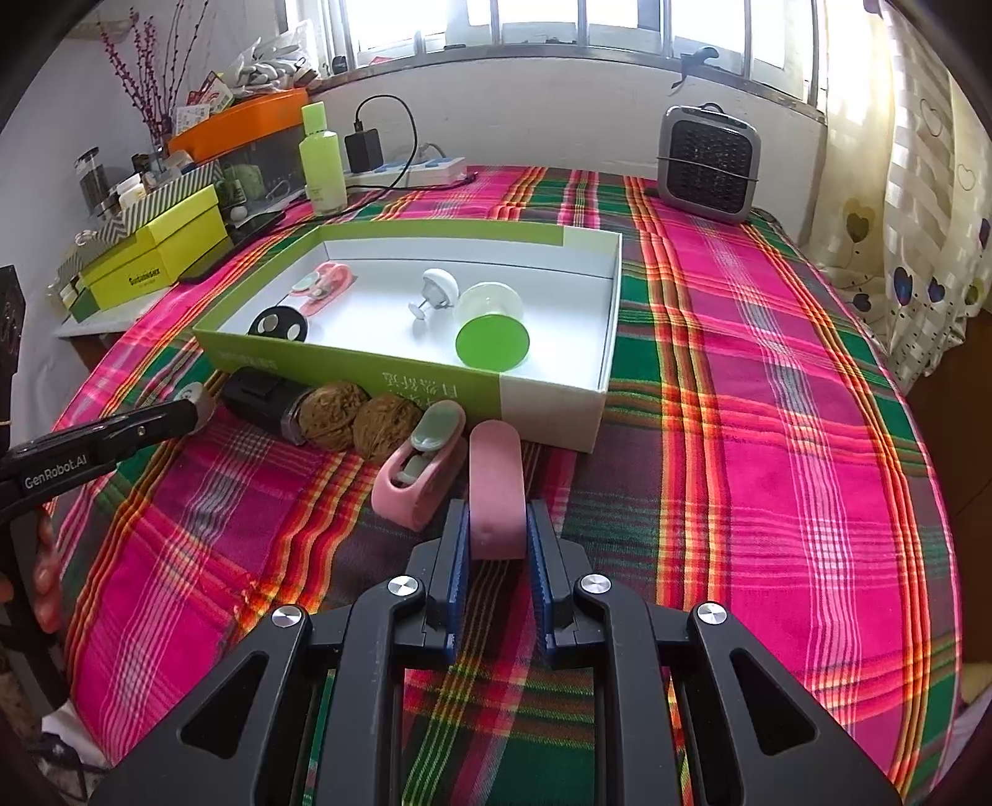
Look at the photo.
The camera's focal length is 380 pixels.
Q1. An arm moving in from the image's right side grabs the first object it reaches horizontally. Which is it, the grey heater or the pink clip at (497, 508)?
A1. the grey heater

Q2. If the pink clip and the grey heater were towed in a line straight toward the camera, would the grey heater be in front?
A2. no

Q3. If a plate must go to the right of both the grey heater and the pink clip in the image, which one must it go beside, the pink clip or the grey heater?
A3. the grey heater

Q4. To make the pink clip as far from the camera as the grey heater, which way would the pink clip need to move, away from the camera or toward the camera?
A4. away from the camera

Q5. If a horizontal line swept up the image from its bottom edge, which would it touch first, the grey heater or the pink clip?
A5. the pink clip

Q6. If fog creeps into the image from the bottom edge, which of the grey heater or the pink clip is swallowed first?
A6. the pink clip

